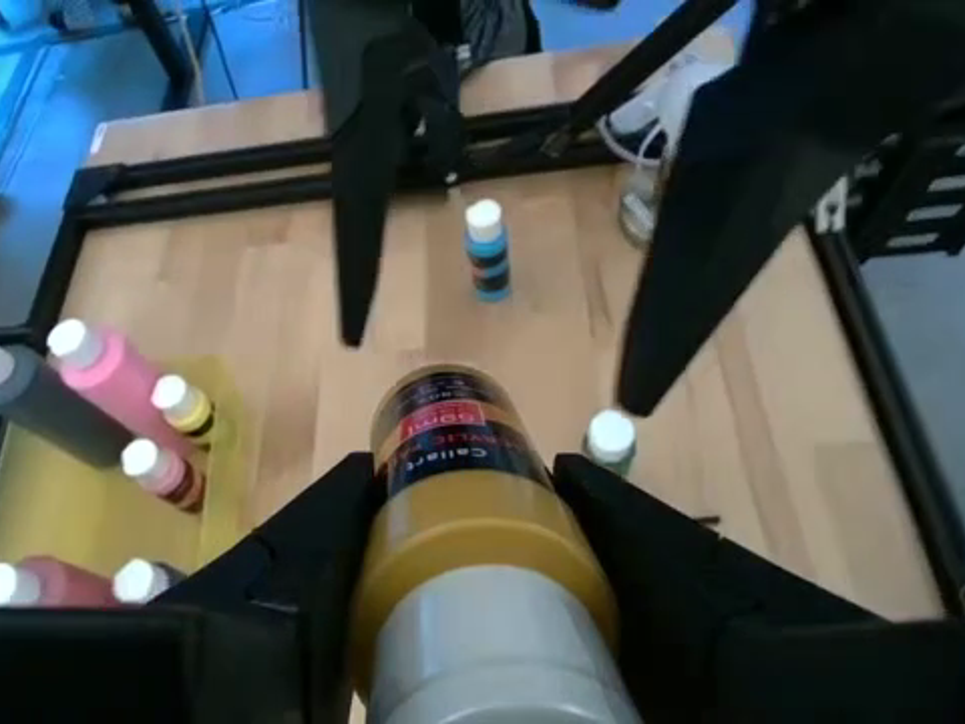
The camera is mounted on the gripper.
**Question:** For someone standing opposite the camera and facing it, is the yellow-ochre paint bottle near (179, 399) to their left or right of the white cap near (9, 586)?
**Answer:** left

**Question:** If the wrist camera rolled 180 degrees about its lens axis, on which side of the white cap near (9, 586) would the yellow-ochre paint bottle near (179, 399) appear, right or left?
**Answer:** left

